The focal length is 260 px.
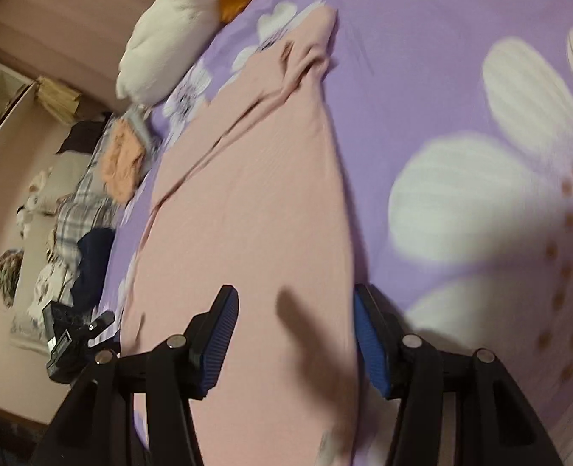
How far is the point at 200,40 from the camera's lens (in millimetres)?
445

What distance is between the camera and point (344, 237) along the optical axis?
0.126 m

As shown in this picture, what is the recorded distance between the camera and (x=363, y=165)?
0.135m

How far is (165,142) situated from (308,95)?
0.576 m

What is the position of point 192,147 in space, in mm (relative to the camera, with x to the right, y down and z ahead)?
(-144, -129, 366)

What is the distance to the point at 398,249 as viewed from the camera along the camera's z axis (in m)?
0.106

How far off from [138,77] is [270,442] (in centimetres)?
74.2

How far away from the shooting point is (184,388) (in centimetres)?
6.3

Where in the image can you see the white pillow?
[167, 19]

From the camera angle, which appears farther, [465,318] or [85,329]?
[85,329]

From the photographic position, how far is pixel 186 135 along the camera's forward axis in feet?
1.383

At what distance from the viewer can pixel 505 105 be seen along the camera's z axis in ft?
0.264

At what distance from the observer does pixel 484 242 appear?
79 millimetres

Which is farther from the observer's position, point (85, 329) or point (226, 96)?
point (226, 96)

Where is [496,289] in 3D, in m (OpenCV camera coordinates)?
(0.076, 0.021, 0.071)

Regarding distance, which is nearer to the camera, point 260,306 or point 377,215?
point 377,215

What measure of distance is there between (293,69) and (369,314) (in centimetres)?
22.3

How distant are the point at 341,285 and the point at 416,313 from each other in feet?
0.128
